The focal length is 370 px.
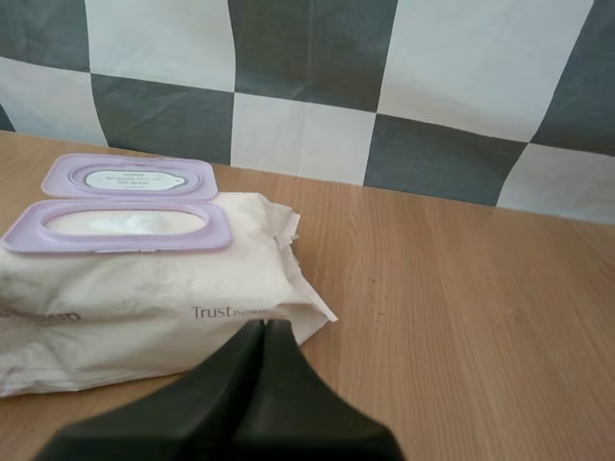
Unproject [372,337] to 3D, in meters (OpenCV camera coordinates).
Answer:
(0.045, 0.074, 0.266)

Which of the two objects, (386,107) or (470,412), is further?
(386,107)

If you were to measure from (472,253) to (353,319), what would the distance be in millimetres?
156

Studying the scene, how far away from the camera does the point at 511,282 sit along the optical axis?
330 millimetres

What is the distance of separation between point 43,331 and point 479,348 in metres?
0.28

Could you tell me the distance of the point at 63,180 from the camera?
0.25 m

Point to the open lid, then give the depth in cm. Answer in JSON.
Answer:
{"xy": [130, 177], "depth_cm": 26.6}

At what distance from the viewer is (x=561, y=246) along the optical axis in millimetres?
385

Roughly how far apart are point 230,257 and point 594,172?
39.9 cm

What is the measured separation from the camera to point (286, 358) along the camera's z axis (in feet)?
0.29

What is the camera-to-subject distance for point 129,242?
0.20m

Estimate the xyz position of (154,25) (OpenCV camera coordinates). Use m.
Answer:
(-0.157, -0.212, 0.373)

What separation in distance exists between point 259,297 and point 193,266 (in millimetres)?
40

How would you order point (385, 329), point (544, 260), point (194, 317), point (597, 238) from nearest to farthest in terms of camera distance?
point (194, 317) < point (385, 329) < point (544, 260) < point (597, 238)

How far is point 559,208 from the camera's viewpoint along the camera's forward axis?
0.43 meters

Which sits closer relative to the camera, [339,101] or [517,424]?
[517,424]

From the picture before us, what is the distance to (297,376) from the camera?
7.8 centimetres

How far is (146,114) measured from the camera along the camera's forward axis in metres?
0.42
